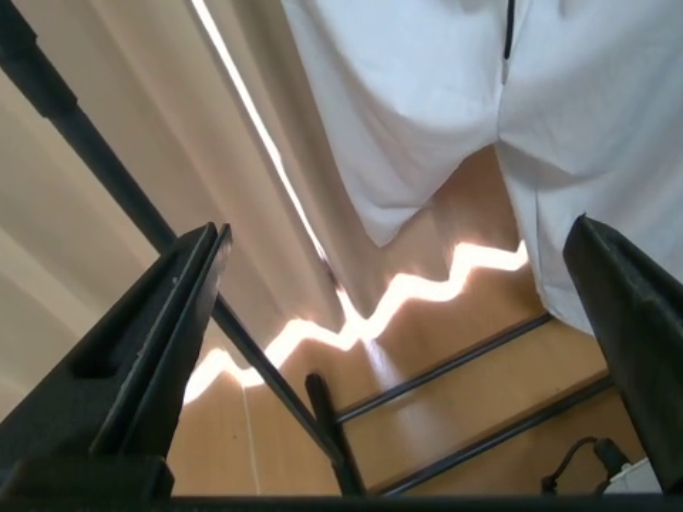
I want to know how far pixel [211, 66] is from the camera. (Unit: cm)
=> It's roughly 49.9 cm from the lens.
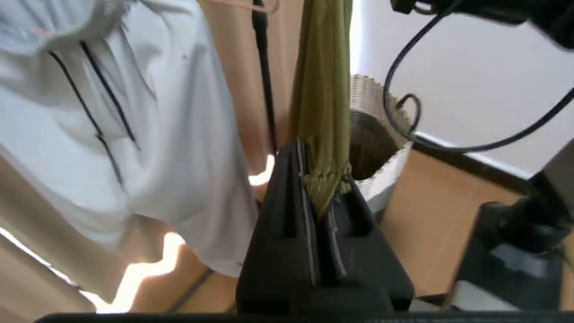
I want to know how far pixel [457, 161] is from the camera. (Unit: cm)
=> It's roughly 131.6 cm from the lens.
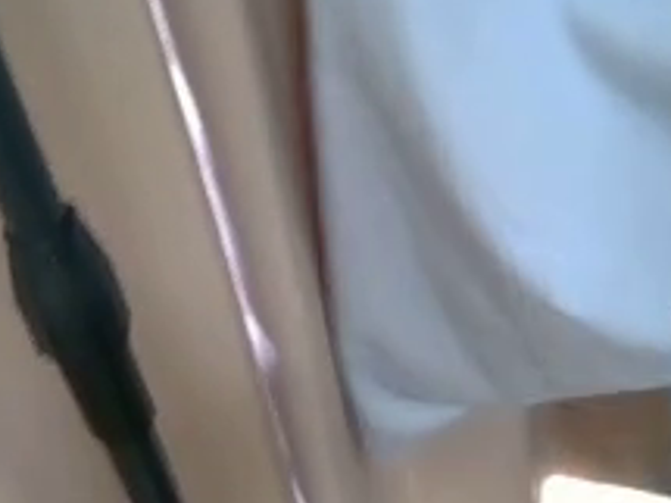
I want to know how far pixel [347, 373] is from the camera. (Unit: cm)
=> It's roughly 65.1 cm from the lens.
